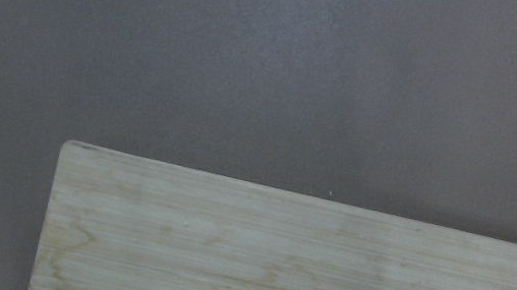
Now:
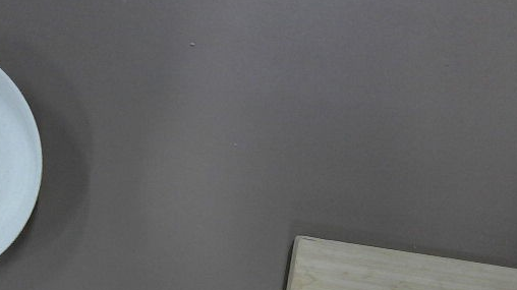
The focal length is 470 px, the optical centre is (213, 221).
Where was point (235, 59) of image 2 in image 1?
out of view
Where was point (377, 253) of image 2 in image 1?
[239, 191]
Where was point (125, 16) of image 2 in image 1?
out of view
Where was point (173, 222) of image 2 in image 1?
out of view
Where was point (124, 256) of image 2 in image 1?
out of view
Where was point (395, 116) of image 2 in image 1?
out of view
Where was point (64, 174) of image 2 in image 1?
out of view
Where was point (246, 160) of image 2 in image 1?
out of view
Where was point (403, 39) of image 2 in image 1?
out of view
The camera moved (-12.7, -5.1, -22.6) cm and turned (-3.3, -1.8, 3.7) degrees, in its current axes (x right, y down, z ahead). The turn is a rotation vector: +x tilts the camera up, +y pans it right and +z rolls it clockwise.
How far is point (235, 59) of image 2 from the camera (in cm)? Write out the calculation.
Same point in image 1: out of view, so can't triangulate
Depth by eye ≈ 40.3 cm
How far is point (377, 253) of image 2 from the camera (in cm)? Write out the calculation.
Same point in image 1: (239, 191)
Lens distortion: small
Corrected for the turn = (239, 191) rotated by (3.3, 1.8, -3.7) degrees = (251, 161)
Parallax in x = 251 − 377 = -126 px
Pixels from centre = 251 − 213 = 38 px
Depth = (focal length × move right − pixels from centre × move ahead) ÷ parallax = (470 × (-12.7) − 38 × (-22.6)) ÷ (-126) = (-5969 − (-858.8)) ÷ (-126) = -5110.2 ÷ (-126) = 40.6 cm
